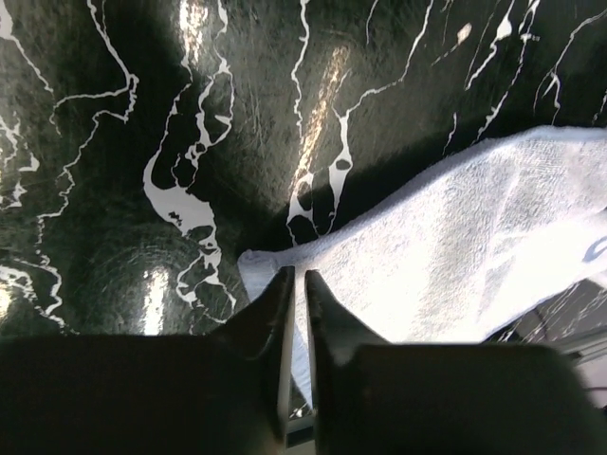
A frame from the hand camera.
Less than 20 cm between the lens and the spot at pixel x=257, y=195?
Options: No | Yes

Yes

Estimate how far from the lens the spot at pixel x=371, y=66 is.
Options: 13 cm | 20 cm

13 cm

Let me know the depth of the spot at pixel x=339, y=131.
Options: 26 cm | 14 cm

14 cm

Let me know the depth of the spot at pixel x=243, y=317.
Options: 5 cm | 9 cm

9 cm

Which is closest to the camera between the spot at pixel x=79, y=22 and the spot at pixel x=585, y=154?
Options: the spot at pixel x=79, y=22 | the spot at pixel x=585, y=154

the spot at pixel x=79, y=22

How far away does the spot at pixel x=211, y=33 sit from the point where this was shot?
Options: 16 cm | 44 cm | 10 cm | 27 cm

10 cm

